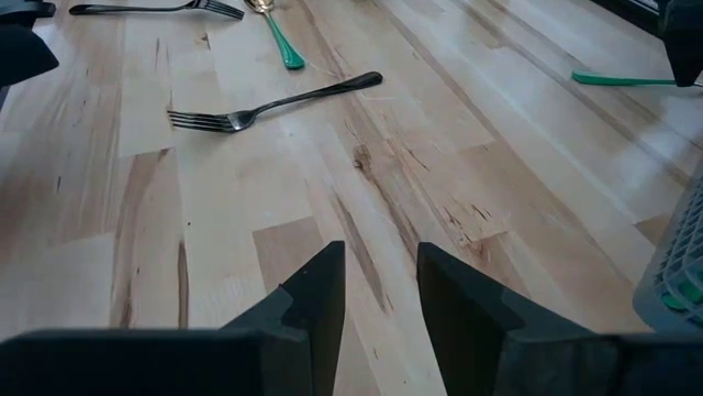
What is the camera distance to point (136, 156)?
28.5 cm

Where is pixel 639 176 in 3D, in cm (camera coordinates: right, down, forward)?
(24.1, -1.6, 29.4)

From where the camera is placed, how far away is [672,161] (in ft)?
1.008

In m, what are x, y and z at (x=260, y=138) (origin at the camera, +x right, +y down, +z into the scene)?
(-0.076, -0.049, 0.305)

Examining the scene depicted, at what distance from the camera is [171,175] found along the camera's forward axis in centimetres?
27.4

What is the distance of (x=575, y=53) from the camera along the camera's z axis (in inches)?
16.54

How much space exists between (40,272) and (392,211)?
0.230 metres

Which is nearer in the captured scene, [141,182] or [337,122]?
[141,182]

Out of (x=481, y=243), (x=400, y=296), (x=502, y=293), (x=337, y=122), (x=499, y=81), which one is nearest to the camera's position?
(x=502, y=293)

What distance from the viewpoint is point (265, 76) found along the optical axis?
363mm

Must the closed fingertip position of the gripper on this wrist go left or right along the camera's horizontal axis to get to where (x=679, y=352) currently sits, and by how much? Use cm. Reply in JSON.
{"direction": "right", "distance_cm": 2.2}

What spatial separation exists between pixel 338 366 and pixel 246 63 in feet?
1.029

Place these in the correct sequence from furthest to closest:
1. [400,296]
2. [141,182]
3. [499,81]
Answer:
1. [499,81]
2. [141,182]
3. [400,296]

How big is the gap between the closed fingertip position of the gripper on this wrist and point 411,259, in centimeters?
13.3

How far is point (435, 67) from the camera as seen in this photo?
1.269ft

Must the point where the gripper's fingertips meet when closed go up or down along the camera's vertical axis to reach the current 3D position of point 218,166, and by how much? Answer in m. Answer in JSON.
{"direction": "up", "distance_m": 0.042}

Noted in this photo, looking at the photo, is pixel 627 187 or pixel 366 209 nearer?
pixel 366 209

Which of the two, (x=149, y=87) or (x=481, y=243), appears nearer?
(x=481, y=243)

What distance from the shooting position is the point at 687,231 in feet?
0.742

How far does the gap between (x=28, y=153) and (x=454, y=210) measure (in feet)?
1.106

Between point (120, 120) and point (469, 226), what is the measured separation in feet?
1.003

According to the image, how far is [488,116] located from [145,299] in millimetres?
313

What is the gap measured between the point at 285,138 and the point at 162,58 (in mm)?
186

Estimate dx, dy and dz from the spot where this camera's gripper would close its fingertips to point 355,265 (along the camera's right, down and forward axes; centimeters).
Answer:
(-0.7, 2.7, 12.3)

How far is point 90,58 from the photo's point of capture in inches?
14.59

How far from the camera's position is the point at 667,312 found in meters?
0.204

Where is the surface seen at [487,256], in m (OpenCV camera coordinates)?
(0.092, 0.041, 0.240)
